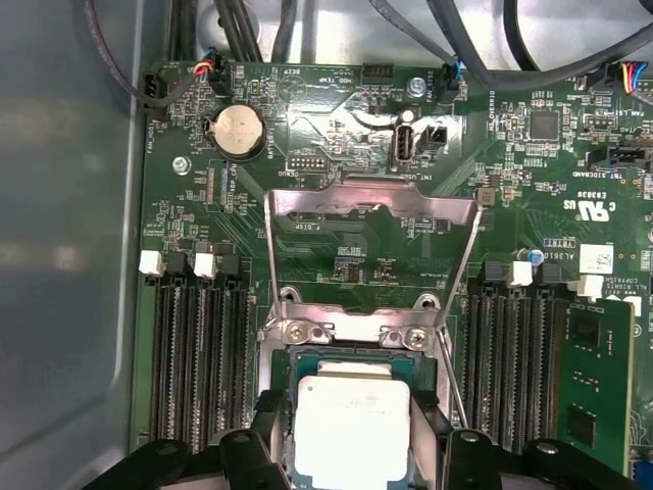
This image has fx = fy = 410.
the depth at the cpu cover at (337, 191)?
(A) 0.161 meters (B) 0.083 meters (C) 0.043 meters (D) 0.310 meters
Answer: A
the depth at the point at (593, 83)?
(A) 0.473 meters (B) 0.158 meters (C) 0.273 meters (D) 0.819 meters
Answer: B
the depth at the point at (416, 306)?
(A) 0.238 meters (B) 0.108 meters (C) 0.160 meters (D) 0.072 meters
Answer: C
